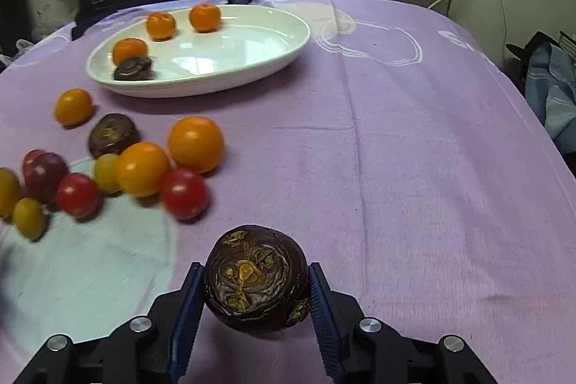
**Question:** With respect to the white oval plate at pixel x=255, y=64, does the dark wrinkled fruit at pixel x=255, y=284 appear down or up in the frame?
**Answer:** Down

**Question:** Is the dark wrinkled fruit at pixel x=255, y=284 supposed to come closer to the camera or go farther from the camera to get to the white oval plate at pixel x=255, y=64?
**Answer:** Farther

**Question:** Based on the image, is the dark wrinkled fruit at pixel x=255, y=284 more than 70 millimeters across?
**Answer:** No

